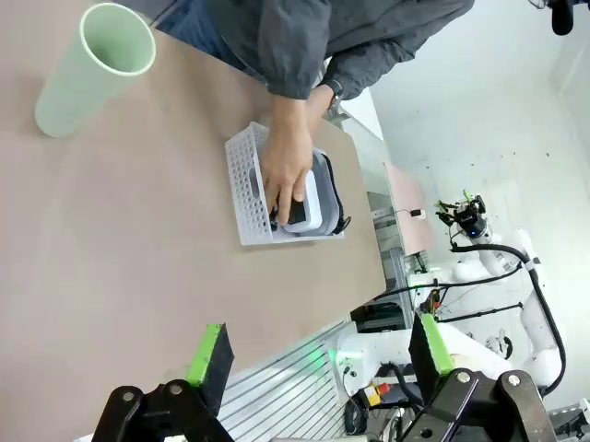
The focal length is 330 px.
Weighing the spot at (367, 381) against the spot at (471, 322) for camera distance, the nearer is the spot at (367, 381).
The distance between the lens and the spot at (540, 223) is 267 cm.
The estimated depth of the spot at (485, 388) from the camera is 8 cm.
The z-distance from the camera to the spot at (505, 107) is 268 cm.
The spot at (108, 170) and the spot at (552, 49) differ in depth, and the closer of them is the spot at (108, 170).
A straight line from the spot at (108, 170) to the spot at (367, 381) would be 99 cm long.
